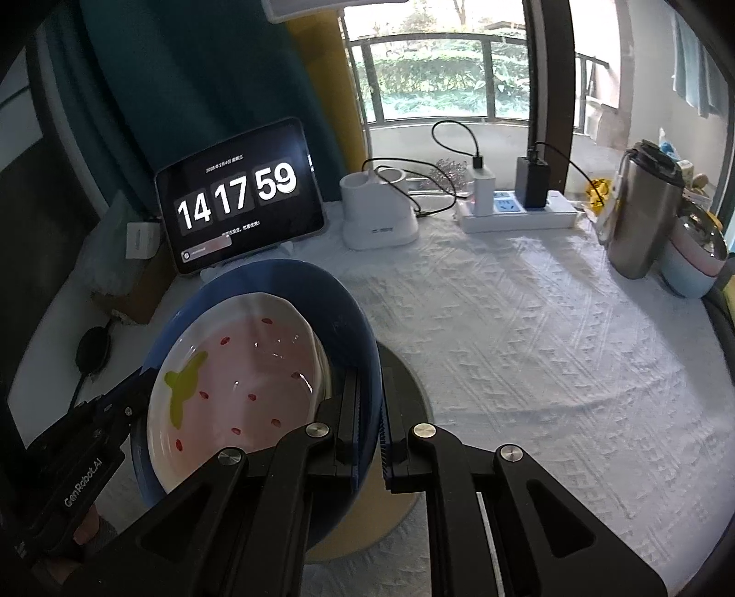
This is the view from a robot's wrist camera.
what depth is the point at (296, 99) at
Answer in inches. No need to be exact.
~12 inches

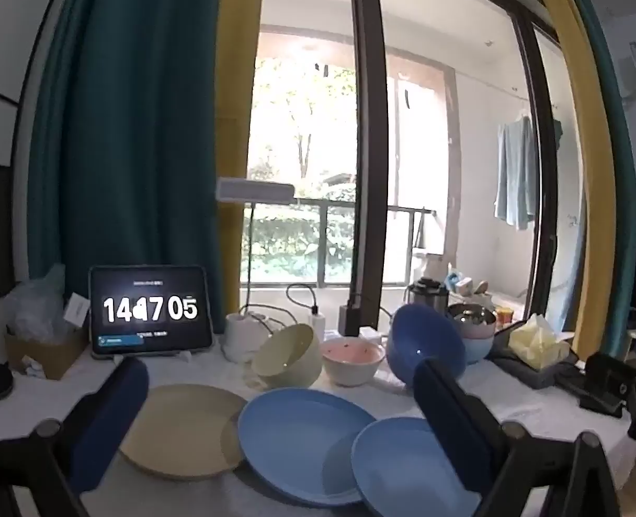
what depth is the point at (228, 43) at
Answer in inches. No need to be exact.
~21 inches

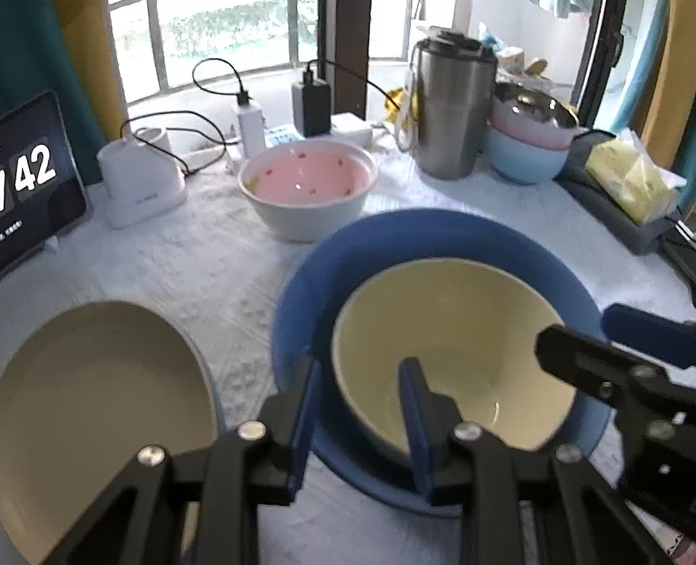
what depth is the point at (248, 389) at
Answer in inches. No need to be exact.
~8 inches

